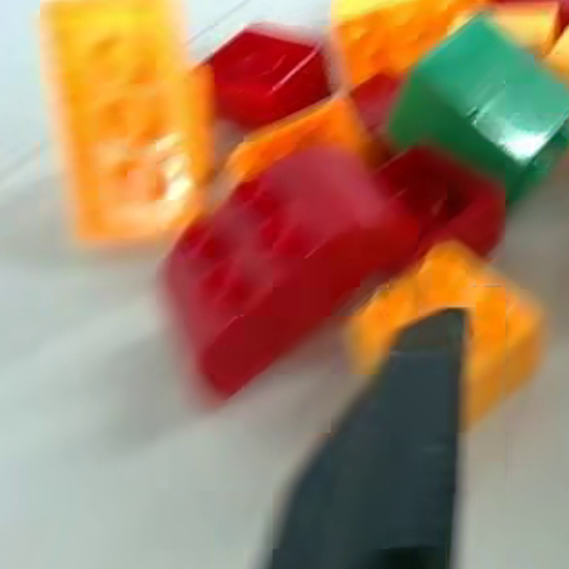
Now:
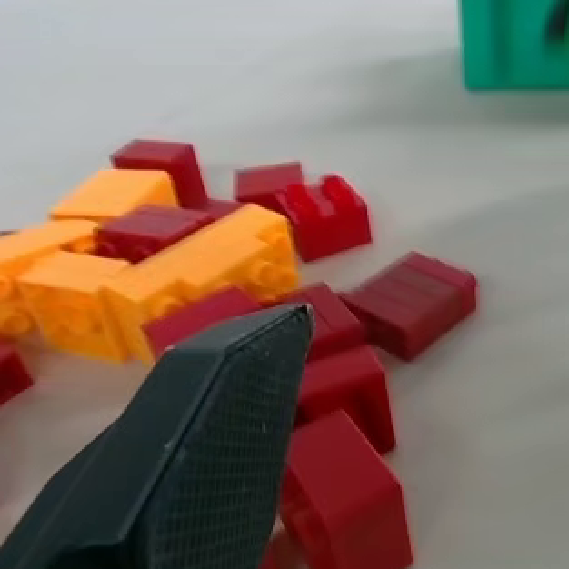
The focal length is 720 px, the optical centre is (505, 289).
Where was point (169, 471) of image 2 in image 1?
on the gripper
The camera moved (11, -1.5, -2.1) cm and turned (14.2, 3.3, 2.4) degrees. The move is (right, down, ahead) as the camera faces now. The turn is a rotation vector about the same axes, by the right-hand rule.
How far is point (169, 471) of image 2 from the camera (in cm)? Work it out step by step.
Match in image 1: it moves with the camera, so can't triangulate
Depth by eye ≈ 6.1 cm
